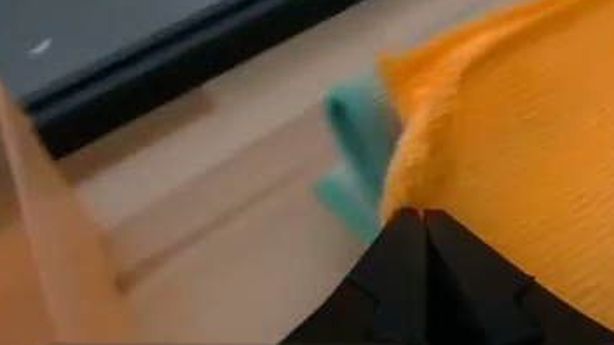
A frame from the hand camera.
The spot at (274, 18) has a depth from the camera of 24 centimetres.
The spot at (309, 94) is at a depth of 23 centimetres.
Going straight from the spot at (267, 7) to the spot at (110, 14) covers 150 centimetres.
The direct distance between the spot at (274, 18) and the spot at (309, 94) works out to 4 centimetres.
